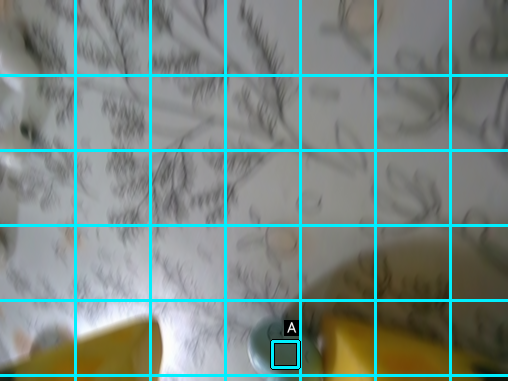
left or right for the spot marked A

The side of the gripper that the spot marked A is on is the right.

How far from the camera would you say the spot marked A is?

Looking through the camera, the spot marked A is about 9.0 cm away.

